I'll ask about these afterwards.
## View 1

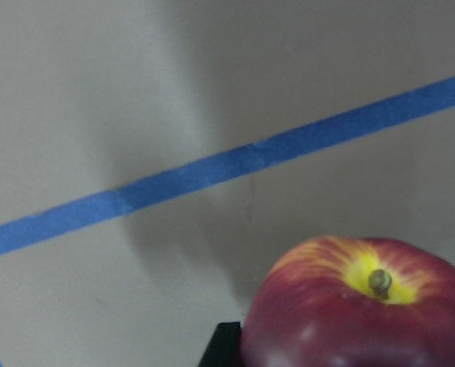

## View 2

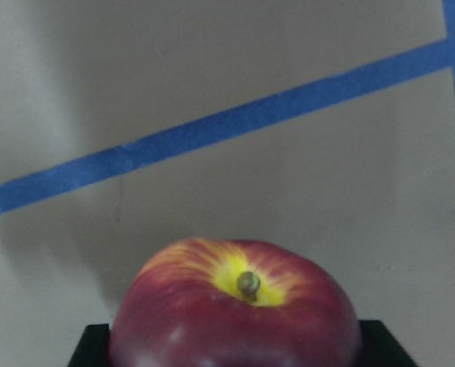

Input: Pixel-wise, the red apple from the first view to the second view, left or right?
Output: Left.
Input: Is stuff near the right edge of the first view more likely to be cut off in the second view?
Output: No.
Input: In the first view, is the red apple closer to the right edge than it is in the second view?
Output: Yes.
